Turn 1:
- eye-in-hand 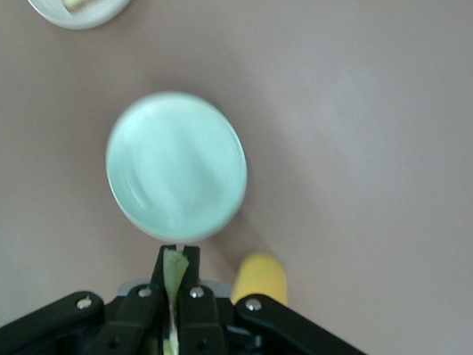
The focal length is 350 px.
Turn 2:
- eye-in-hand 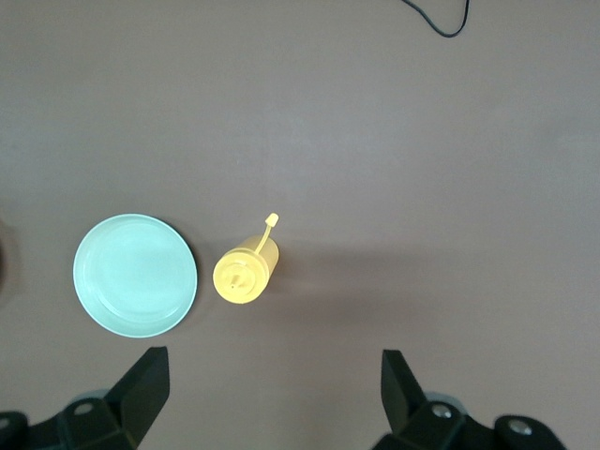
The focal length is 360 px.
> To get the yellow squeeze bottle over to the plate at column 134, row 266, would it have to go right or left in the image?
Left.
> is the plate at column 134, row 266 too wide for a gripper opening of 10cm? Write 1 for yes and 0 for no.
1
